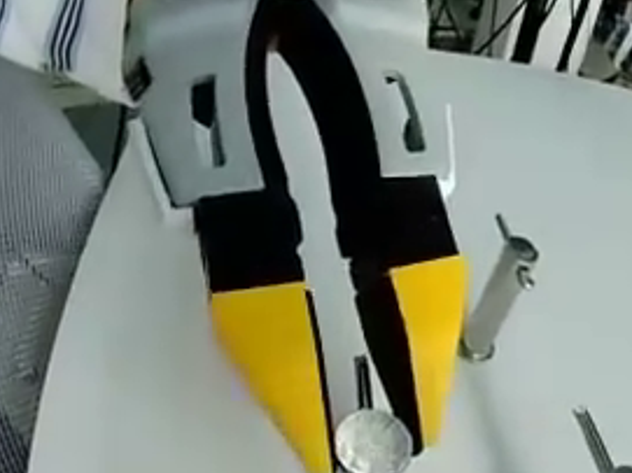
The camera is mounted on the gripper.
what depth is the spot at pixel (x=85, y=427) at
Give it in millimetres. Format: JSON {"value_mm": 169}
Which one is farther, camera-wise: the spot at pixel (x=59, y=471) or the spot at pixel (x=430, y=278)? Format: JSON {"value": "spot at pixel (x=59, y=471)"}
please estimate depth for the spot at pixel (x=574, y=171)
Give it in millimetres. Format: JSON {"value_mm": 339}
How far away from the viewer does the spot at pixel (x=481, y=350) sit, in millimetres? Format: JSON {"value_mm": 199}
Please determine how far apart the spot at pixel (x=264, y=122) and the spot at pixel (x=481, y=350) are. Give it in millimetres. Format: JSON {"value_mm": 138}
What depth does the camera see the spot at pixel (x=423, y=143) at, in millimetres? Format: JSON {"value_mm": 126}
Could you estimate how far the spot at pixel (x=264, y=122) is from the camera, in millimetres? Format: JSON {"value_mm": 120}
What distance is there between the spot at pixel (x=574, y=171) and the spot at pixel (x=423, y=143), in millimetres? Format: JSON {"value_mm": 271}
